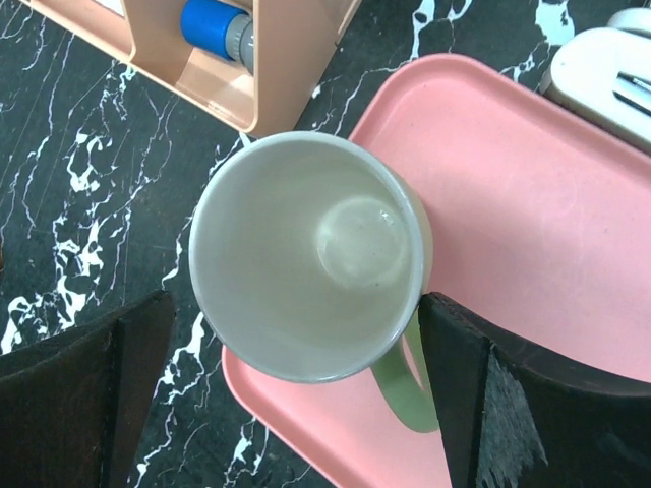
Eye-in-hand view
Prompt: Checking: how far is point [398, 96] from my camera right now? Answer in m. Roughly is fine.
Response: About 0.23 m from the camera.

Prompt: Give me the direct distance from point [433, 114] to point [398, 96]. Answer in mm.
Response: Around 21 mm.

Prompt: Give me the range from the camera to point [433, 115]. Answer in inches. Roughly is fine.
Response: 9 in or so.

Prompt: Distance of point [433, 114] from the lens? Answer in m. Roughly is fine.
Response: Roughly 0.23 m.

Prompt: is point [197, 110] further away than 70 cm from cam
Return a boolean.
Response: False

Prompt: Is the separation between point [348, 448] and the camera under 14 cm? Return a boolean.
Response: False

